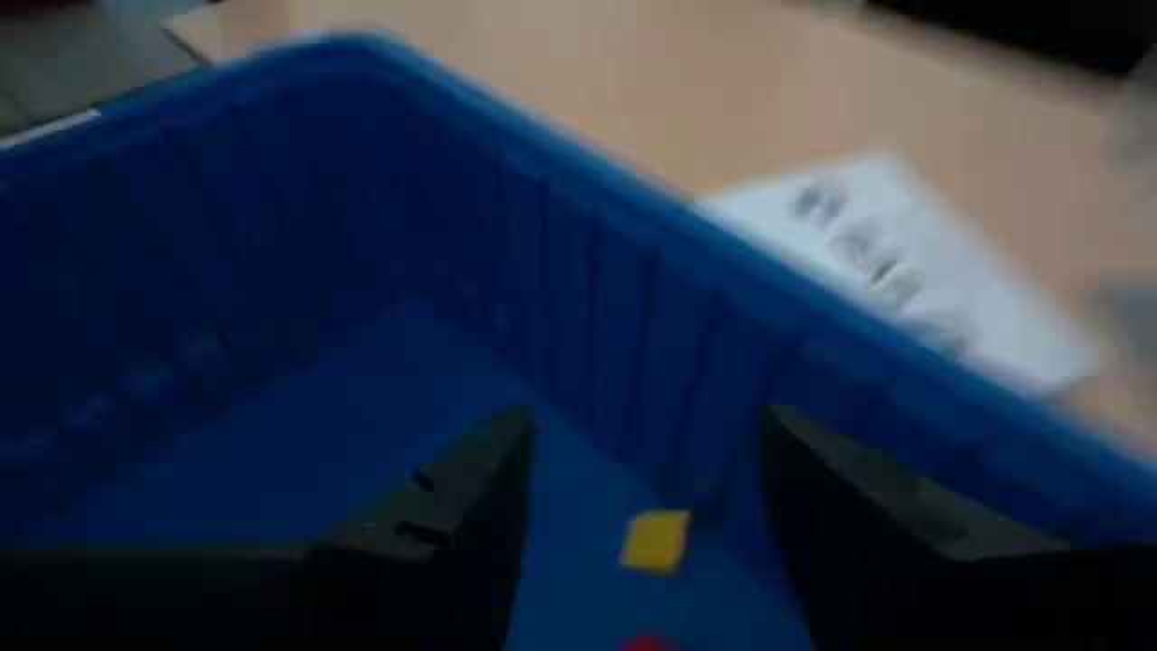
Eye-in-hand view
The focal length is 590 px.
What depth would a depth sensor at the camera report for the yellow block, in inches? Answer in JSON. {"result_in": 13.7}
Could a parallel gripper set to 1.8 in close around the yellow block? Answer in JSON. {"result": true}
